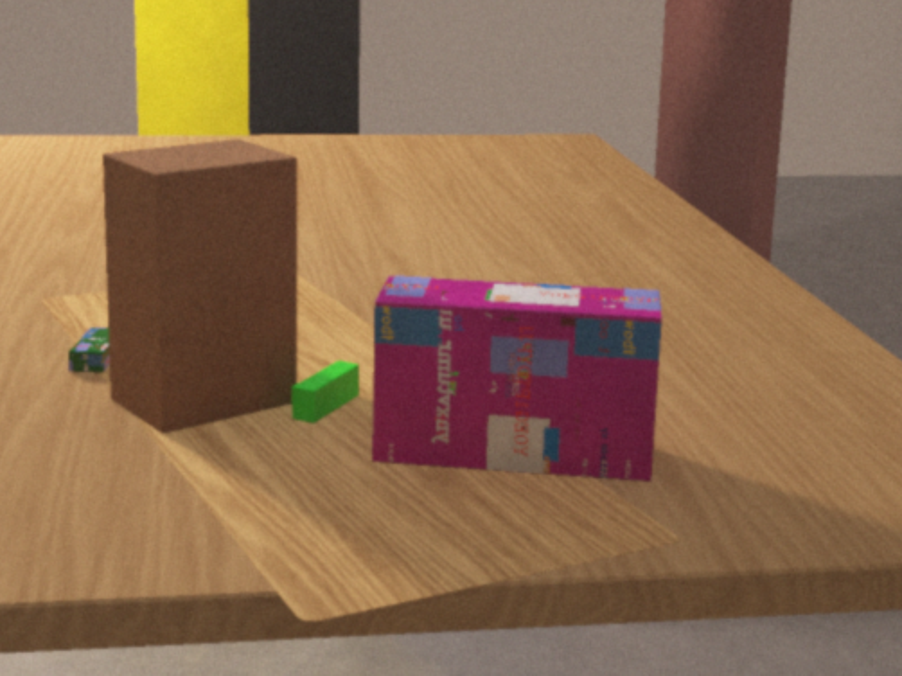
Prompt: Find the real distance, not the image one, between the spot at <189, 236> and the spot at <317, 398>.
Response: 5.8 inches.

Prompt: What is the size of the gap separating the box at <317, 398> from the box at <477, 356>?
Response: 1.9 inches.

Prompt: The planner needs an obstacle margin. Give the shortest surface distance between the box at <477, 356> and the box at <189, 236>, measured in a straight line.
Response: 3.1 inches.

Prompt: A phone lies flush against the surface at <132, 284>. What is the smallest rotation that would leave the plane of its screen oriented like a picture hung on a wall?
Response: 0°.

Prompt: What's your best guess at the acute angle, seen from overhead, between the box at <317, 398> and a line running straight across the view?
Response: 64°.

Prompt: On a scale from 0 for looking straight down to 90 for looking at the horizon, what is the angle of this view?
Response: 72°.

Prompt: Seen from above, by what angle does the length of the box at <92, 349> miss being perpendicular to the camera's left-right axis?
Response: 2°.

